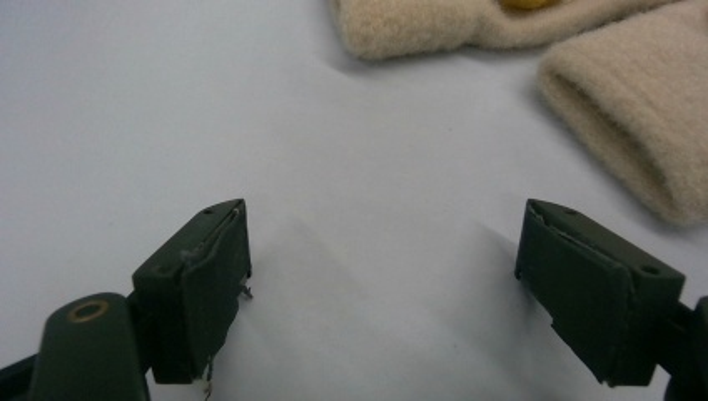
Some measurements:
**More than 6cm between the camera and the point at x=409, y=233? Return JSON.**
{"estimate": true}

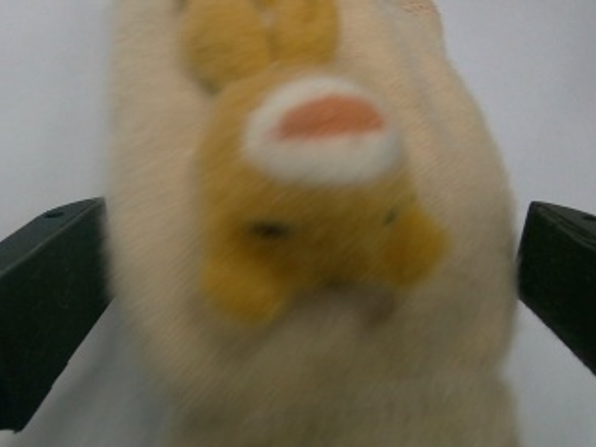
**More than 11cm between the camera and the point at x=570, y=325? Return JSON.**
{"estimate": false}

